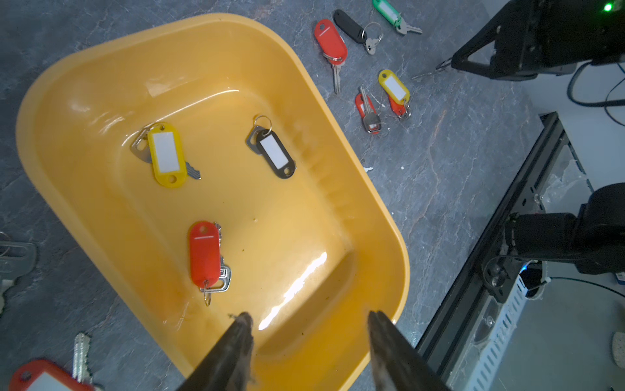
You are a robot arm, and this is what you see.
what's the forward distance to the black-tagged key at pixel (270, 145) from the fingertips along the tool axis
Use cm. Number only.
14.4
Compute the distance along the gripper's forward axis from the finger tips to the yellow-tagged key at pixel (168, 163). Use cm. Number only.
10.3
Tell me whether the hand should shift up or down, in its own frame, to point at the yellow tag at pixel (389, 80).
up
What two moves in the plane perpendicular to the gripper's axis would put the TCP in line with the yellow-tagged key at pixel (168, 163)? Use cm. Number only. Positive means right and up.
(-11.3, 3.2)
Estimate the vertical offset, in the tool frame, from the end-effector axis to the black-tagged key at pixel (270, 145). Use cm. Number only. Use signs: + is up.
3.5
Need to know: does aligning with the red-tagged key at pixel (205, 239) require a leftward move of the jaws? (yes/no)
Yes.
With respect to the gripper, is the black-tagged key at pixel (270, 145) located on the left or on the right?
left
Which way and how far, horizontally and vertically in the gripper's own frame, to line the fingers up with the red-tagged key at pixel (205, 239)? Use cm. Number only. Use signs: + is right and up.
(-8.6, -2.1)
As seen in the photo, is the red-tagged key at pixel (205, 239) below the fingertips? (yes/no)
No.
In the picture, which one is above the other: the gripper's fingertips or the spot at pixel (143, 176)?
The spot at pixel (143, 176).
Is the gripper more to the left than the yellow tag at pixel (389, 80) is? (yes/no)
Yes.
